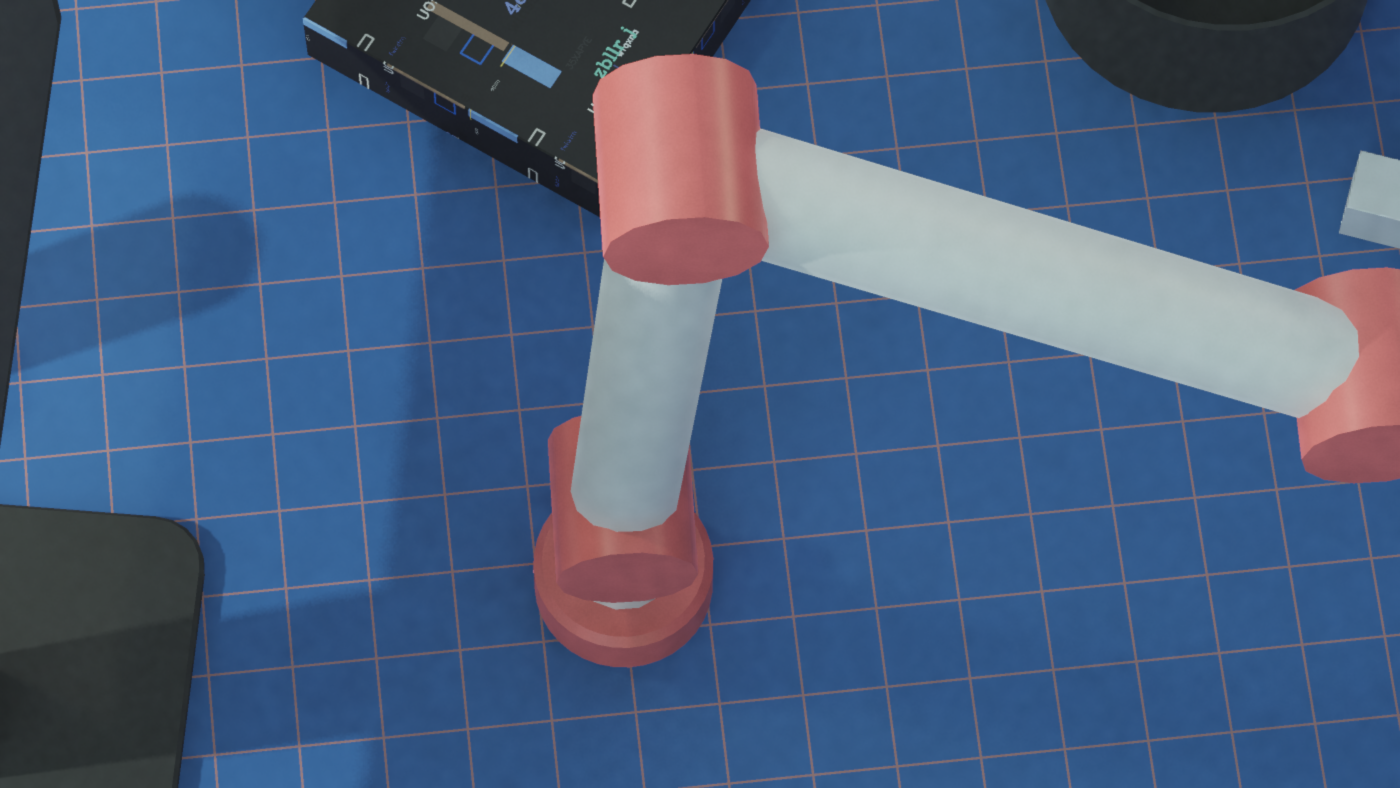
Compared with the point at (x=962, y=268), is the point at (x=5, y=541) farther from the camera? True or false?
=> True
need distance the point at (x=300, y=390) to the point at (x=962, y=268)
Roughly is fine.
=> Around 2 feet
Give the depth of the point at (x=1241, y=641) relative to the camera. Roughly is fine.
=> Around 8 feet
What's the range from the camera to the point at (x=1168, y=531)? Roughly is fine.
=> Around 8 feet
